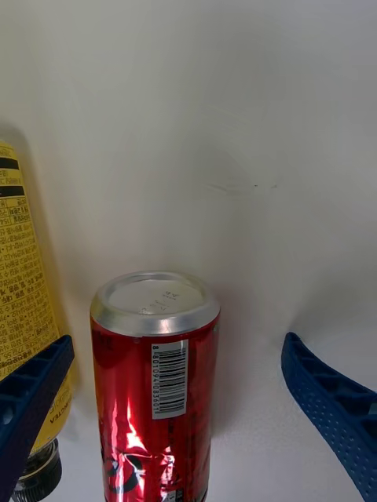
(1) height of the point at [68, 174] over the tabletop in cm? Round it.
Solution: It's 0 centimetres up.
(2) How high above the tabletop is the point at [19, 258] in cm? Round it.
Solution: Its height is 3 centimetres.
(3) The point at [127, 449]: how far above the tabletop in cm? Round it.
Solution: Its height is 5 centimetres.
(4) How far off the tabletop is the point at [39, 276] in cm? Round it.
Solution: Its height is 2 centimetres.
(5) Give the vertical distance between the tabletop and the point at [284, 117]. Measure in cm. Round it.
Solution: It's 0 centimetres up.
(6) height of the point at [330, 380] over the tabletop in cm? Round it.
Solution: Its height is 3 centimetres.
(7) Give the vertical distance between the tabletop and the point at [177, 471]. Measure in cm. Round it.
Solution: It's 5 centimetres up.
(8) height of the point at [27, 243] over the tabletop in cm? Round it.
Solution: It's 2 centimetres up.
